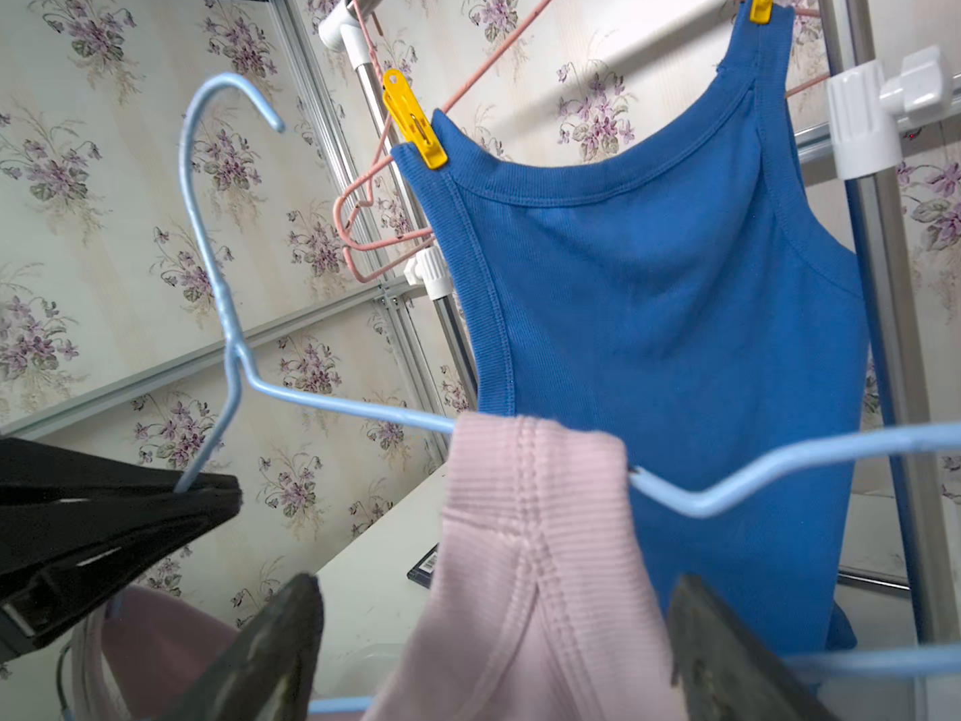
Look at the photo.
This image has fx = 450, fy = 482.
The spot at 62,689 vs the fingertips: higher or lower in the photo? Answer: lower
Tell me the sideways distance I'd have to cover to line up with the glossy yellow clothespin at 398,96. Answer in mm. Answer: 55 mm left
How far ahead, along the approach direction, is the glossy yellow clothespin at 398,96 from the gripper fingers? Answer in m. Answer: 0.229 m
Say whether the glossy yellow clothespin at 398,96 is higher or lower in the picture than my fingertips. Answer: higher
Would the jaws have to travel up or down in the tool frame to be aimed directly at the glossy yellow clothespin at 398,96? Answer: up
